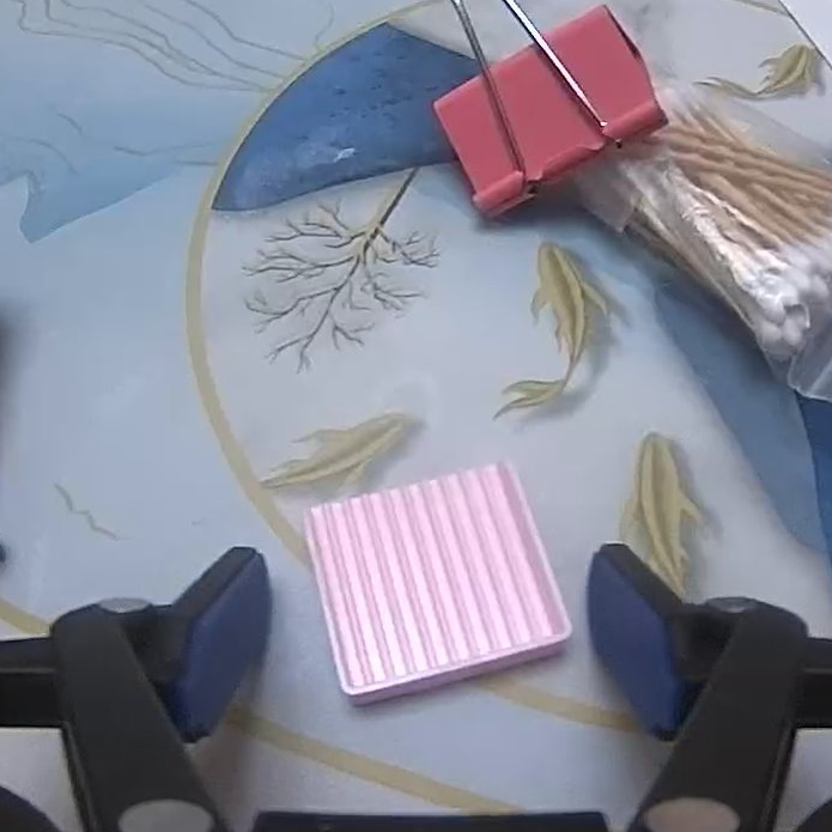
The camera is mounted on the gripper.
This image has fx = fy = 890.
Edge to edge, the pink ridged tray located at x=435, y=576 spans 0.044 metres.
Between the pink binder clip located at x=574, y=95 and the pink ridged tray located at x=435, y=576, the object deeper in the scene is the pink binder clip.
